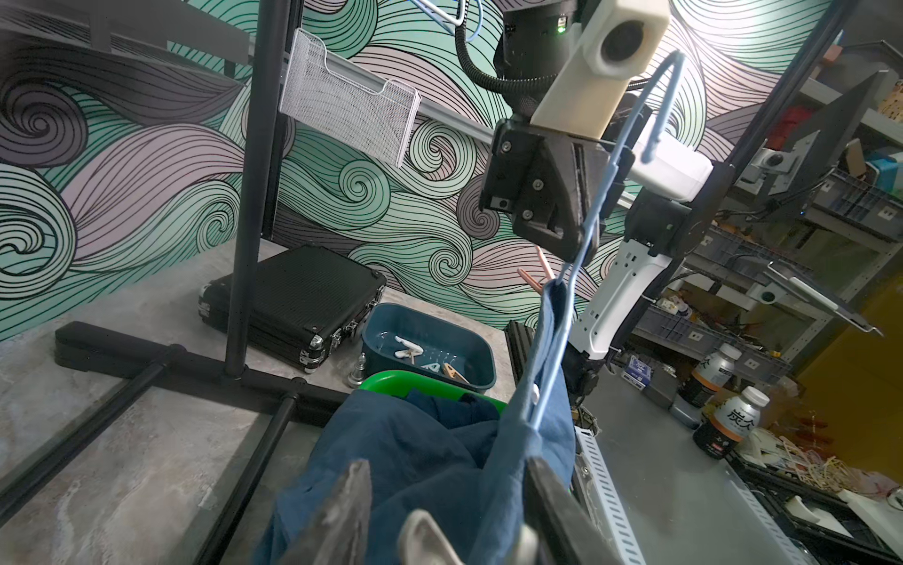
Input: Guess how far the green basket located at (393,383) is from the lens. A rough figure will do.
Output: Maybe 42 cm.
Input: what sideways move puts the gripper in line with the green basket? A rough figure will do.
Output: Close to 7 cm left.
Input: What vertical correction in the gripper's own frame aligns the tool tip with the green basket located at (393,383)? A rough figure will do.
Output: Shift 21 cm down.
